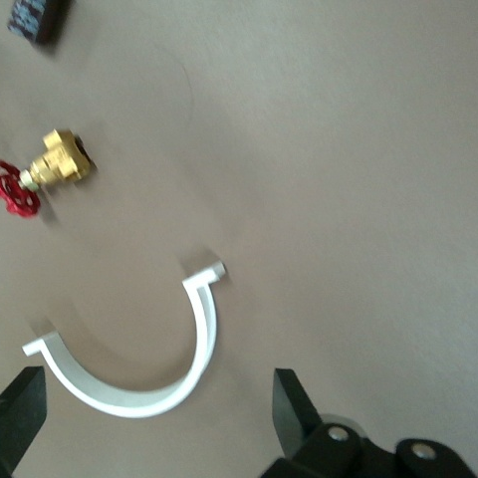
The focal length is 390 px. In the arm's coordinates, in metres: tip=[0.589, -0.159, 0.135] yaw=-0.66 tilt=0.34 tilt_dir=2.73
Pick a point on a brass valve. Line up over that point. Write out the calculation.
Brass valve: at (64, 161)
Spot straight below the gripper: (229, 294)
Offset right in the picture ~ -0.125 m
Offset up in the picture ~ 0.103 m
Picture right, in the arm's axes = (cos(yaw), sin(yaw)) = (cos(-0.66), sin(-0.66)) = (0.790, -0.613)
Picture up, in the arm's axes = (-sin(yaw), cos(yaw)) = (0.613, 0.790)
Move = offset right * picture right + offset up * picture up = -0.125 * (0.790, -0.613) + 0.103 * (0.613, 0.790) = (-0.036, 0.158) m
Target = tip + move = (0.589, -0.159) + (-0.036, 0.158) = (0.553, -0.001) m
Distance to move = sqrt((-0.036)**2 + 0.158**2) = 0.162 m
Lined up before the move (within 0.02 m)? 0.162 >= 0.02, so no
